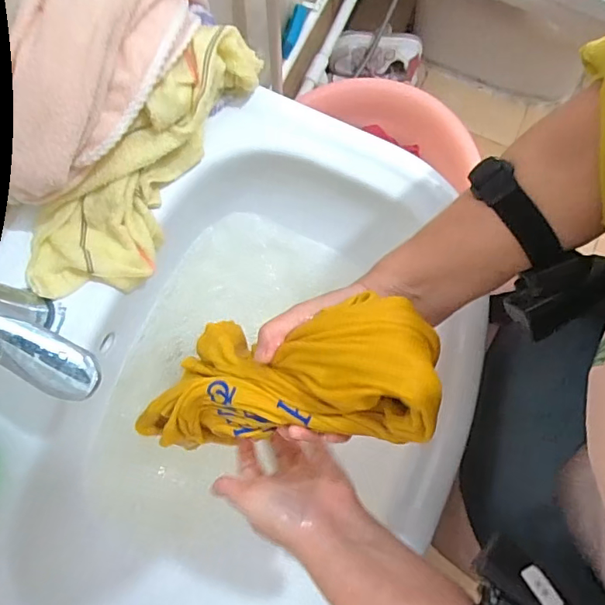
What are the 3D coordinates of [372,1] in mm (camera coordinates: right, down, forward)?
(177, -758, 1224)

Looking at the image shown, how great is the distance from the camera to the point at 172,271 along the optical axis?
0.530 m

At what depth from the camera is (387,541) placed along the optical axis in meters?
0.318

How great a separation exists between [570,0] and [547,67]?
0.250m

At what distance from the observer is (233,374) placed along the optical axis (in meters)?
0.336

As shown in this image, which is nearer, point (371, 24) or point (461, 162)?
point (461, 162)

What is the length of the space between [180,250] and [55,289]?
0.140m

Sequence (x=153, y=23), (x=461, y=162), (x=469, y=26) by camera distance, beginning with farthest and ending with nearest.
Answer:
1. (x=469, y=26)
2. (x=461, y=162)
3. (x=153, y=23)

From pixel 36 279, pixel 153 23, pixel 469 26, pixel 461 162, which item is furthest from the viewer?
pixel 469 26

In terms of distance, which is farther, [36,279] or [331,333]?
[36,279]

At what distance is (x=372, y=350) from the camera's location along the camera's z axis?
273mm

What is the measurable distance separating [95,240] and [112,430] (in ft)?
0.657

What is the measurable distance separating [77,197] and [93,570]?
338 mm

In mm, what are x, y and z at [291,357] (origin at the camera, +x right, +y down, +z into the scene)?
(-7, 34, 299)

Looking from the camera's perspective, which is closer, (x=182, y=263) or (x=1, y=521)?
(x=1, y=521)

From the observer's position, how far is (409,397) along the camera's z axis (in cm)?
25.9

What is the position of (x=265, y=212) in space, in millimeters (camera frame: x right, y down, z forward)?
(-40, -97, 525)

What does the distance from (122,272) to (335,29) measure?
921mm

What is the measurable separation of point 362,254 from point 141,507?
0.344 metres

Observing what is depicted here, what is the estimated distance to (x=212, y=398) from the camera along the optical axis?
33.2 cm

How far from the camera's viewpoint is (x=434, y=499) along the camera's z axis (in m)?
0.432

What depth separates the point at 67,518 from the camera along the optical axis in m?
0.462

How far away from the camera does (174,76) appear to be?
0.384 m
